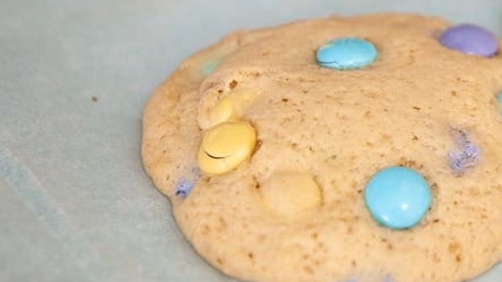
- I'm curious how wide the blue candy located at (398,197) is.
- 1.3 centimetres
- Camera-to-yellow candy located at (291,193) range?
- 34.9 centimetres
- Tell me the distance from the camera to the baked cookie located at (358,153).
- 35.6 centimetres
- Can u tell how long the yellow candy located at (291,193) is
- 1.2 centimetres
